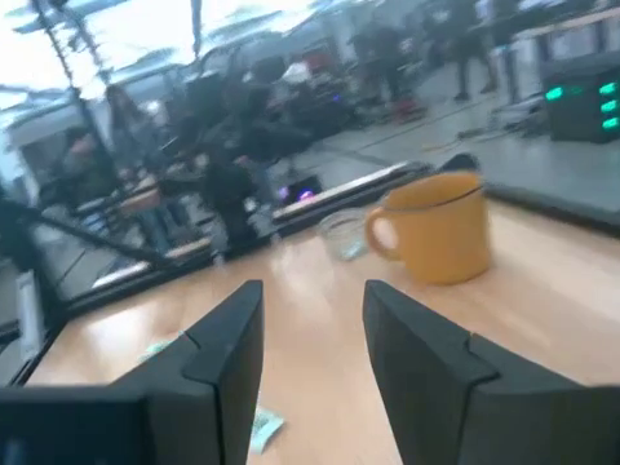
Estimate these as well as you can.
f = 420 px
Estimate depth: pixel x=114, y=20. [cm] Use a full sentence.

From the viewpoint of this photo, pixel x=114, y=20 is 357.6 centimetres away.

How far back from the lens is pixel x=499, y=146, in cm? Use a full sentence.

The distance between the lens and pixel x=499, y=146 is 404.4 centimetres.

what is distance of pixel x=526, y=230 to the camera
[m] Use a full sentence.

Pixel x=526, y=230 appears at a camera distance of 0.519 metres.

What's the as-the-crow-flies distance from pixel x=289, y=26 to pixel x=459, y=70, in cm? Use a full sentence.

The straight-line distance between pixel x=289, y=26 and pixel x=459, y=70 is 184.6 centimetres.

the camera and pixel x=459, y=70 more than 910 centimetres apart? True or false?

false

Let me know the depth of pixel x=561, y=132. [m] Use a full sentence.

From the viewpoint of this photo, pixel x=561, y=132 is 3.565 metres away.

